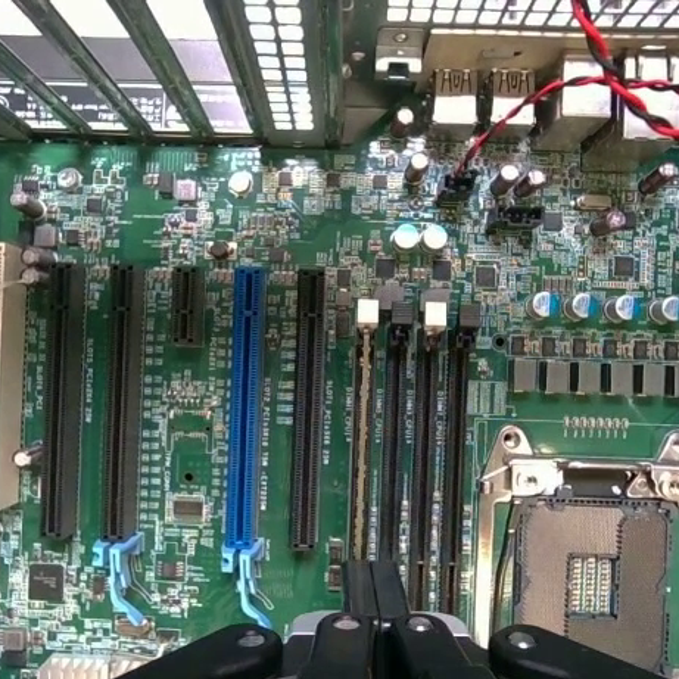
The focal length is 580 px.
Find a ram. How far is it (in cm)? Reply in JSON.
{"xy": [363, 427], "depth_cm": 19.0}
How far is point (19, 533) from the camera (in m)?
0.196
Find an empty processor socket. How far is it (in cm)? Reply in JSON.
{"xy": [594, 567], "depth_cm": 19.2}
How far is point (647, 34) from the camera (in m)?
0.158
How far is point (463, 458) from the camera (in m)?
0.191
